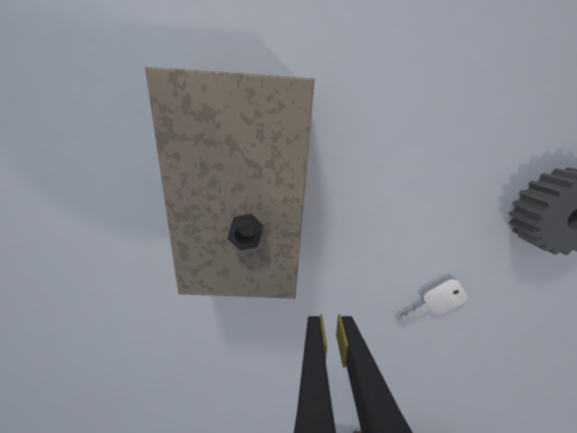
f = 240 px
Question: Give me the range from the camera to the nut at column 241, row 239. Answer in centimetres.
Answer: Approx. 10.3cm

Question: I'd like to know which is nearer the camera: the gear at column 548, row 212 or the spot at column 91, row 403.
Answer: The gear at column 548, row 212

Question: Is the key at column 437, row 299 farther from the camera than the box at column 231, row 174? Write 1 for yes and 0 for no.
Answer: 1

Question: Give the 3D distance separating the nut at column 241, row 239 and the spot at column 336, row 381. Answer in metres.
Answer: Approx. 0.167m

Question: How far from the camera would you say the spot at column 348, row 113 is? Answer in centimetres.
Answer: Approx. 12.0cm

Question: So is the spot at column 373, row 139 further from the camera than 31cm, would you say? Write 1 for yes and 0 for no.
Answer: 0

